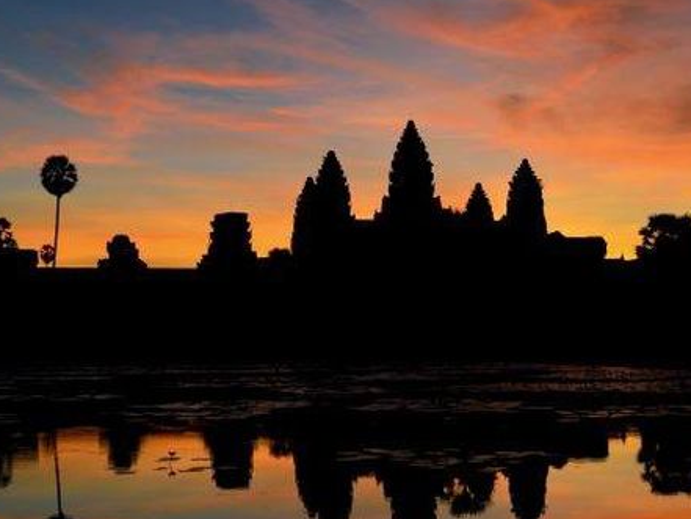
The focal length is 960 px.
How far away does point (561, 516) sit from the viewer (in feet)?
31.2

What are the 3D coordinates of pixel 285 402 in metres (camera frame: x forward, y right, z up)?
(23.93, -1.45, -3.56)

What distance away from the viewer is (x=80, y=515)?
1024cm

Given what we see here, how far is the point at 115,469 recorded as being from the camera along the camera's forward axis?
43.6 feet

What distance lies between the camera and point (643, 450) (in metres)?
14.2

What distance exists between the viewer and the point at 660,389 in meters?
27.3

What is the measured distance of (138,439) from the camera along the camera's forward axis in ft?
54.2

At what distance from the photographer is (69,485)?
1213 centimetres

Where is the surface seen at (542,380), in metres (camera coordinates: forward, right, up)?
(32.52, 6.85, -4.20)

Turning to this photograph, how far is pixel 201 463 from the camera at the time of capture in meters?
13.7

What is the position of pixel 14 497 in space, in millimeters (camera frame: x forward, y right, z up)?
(11318, -3736, -2736)

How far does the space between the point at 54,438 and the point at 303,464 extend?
5737mm

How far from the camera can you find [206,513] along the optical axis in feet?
33.2
